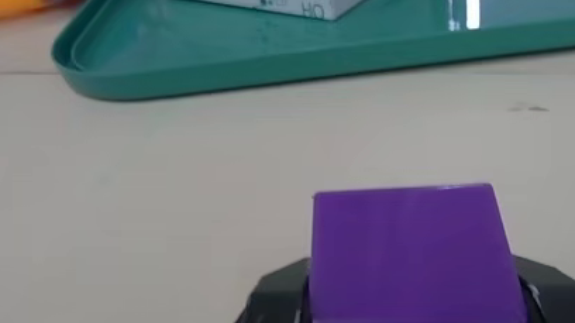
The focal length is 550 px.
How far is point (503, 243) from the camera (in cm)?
8.1
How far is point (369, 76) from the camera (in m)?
0.209
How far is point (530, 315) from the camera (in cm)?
7.2
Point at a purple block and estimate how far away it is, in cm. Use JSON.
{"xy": [416, 296], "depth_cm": 7.4}
